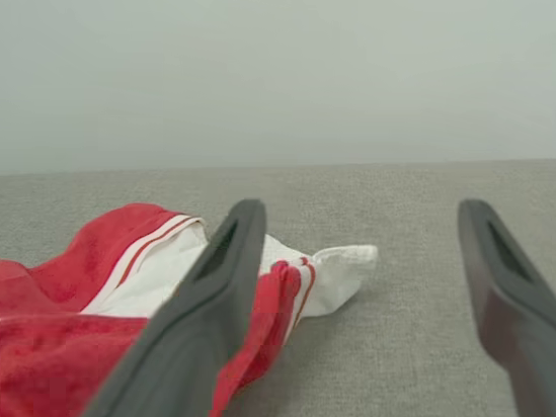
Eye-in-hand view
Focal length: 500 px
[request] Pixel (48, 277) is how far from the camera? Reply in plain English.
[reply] The camera is separated from pixel (48, 277) by 29.0cm.
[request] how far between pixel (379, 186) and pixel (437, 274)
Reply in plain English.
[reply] The direct distance between pixel (379, 186) and pixel (437, 274) works out to 11.8cm.
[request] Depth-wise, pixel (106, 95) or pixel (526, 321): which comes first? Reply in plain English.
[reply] When pixel (106, 95) and pixel (526, 321) are compared by distance to the camera, the closer is pixel (526, 321).
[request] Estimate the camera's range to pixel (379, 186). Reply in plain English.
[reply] The camera is separated from pixel (379, 186) by 38.9cm.
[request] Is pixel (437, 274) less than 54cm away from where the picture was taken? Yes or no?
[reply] Yes
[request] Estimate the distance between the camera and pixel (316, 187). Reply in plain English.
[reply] The distance from the camera to pixel (316, 187) comes out to 40.1cm.
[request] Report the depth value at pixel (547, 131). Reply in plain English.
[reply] Pixel (547, 131) lies at roughly 54.3cm from the camera.
